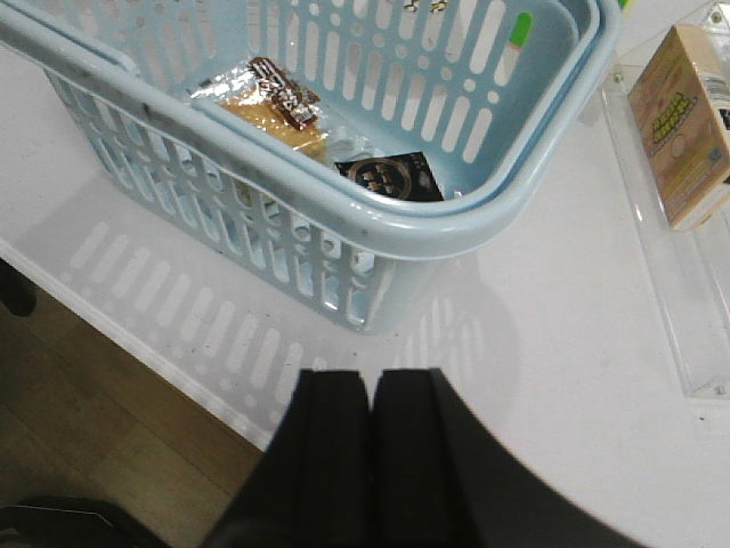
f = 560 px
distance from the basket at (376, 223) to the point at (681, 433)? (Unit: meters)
About 0.299 m apart.
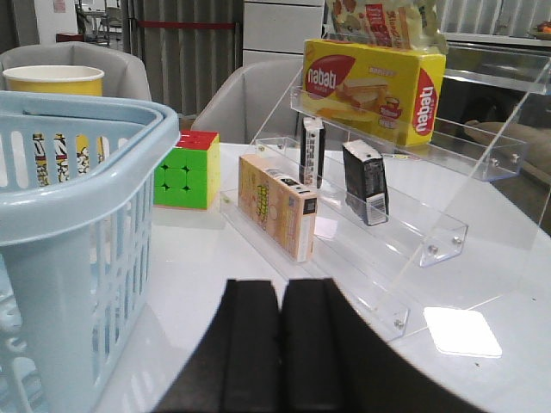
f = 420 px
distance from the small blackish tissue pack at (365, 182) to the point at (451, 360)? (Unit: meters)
About 0.171 m apart.
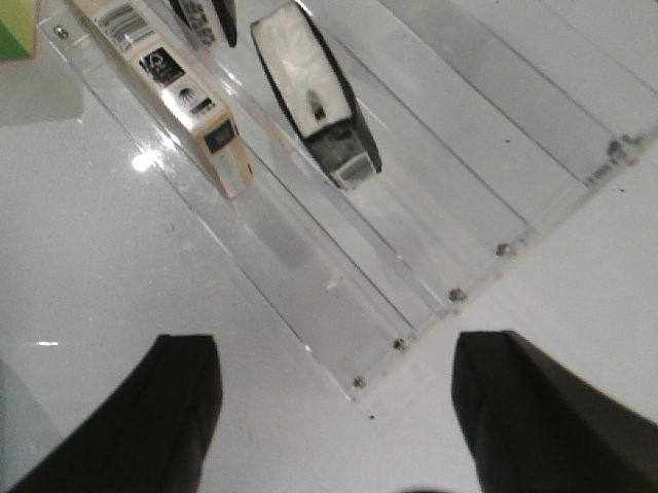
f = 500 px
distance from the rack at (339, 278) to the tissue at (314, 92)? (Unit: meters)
About 0.155 m apart.
